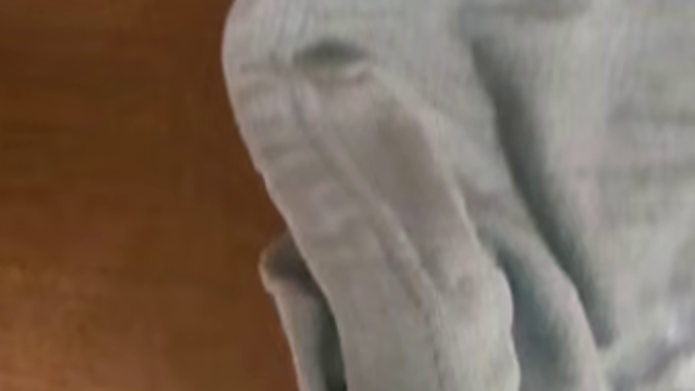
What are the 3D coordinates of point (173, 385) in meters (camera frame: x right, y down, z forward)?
(-0.050, 0.055, 0.189)

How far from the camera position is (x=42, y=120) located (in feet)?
0.70

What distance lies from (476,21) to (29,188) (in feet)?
0.48

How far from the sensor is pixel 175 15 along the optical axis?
0.722ft

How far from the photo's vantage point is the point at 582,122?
200mm

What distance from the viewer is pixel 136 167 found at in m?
0.21

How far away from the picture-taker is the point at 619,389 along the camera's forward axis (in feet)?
0.60

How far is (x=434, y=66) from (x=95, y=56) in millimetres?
107

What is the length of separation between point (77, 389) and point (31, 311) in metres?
0.03

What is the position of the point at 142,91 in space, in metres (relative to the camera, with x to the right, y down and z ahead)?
(-0.064, -0.032, 0.213)

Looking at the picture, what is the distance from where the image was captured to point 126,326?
19.4 centimetres

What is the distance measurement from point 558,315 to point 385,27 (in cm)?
10.1

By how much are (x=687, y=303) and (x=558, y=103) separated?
0.07 meters

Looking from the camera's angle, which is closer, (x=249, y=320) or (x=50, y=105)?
(x=249, y=320)

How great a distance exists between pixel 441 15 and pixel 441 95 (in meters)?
0.03

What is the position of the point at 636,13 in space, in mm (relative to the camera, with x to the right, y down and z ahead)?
(90, -57, 209)

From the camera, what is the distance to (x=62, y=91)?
215mm

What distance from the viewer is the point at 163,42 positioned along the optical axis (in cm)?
21.8

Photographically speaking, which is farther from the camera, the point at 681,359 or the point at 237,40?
the point at 237,40

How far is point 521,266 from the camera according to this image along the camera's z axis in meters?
0.19
